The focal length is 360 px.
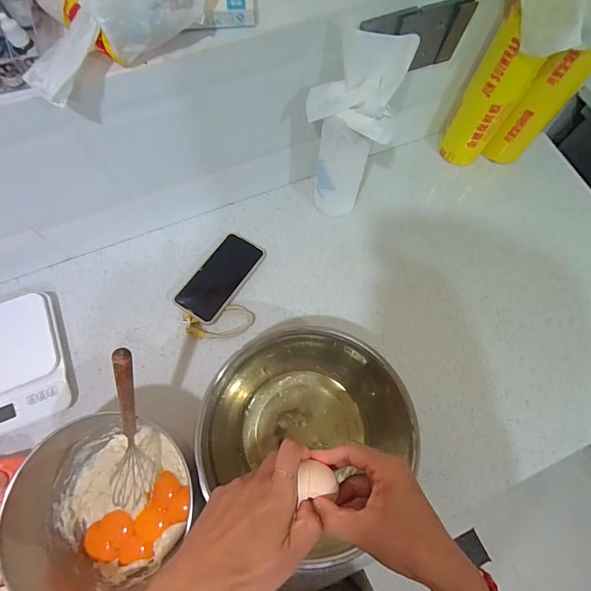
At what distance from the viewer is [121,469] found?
0.491m

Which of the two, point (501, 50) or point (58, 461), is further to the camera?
point (501, 50)

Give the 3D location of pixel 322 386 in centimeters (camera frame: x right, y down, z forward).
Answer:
(4.3, 14.5, 57.6)

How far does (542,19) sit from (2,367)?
89.0 cm

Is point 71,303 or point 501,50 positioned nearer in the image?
point 501,50

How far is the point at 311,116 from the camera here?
49.9cm

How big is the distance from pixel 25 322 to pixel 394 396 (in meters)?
0.563

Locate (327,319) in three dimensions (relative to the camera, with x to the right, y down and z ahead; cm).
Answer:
(5.5, 4.1, 62.1)

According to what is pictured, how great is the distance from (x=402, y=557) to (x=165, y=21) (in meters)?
0.517

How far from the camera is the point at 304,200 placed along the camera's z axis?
69.8cm

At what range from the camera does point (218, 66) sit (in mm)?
440

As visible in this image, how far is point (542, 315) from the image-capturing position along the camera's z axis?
0.634 metres

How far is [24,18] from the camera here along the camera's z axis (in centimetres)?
37.2

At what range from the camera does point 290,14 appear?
1.425 ft

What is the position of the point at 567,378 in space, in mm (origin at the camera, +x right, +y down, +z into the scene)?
(455, 138, 602)

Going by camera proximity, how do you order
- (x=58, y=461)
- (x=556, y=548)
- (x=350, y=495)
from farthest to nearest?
(x=556, y=548) > (x=58, y=461) > (x=350, y=495)

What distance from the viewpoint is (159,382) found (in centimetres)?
57.7

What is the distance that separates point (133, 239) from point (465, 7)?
62.8cm

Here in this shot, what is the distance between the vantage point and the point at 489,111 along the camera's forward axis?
61.6 cm

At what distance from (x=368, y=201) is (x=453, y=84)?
24.6cm

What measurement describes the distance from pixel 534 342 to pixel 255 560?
58.1 cm

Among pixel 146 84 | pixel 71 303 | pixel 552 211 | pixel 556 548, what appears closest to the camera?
pixel 146 84

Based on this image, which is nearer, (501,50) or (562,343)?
(501,50)
